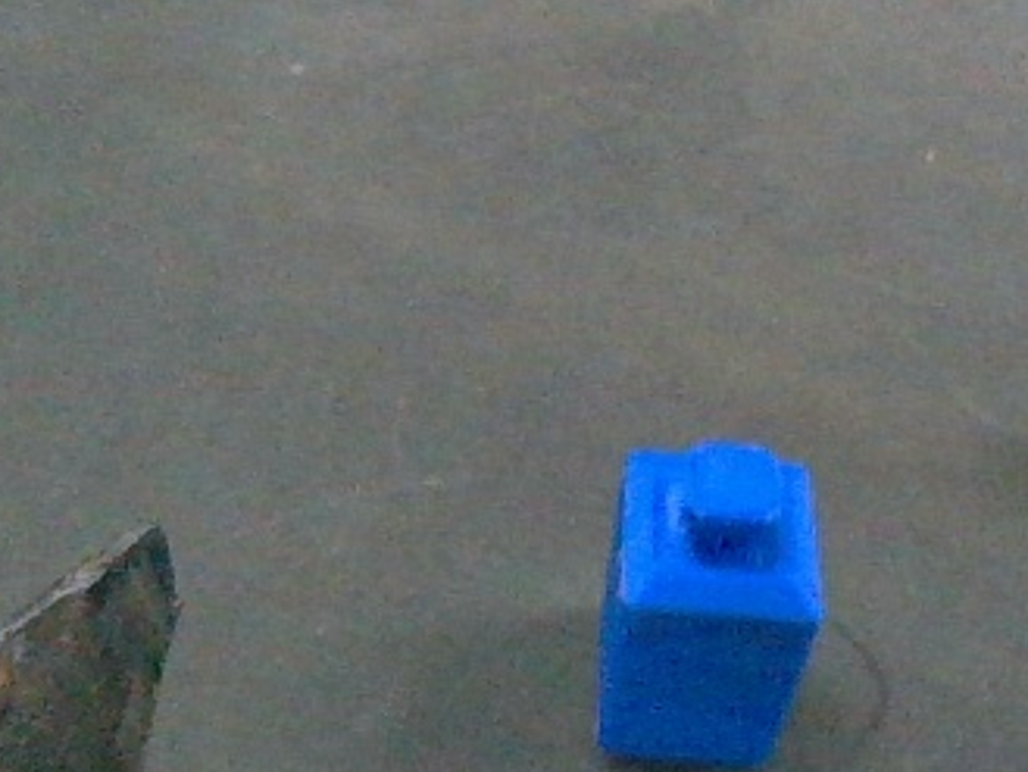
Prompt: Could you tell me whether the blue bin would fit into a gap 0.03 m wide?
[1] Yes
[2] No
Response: 2

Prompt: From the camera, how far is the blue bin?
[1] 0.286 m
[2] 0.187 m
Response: 1

